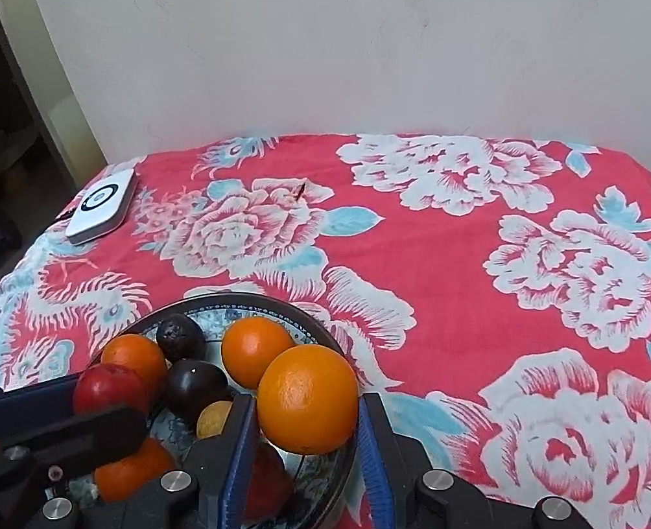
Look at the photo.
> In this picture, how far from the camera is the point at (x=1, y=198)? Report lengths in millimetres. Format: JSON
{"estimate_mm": 1944}
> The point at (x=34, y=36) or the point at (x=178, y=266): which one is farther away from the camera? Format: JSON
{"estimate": "point at (x=34, y=36)"}
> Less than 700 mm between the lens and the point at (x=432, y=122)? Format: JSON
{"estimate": true}
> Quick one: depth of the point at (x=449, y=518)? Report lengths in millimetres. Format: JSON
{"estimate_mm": 63}
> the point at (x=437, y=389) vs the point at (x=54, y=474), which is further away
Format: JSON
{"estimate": "point at (x=437, y=389)"}
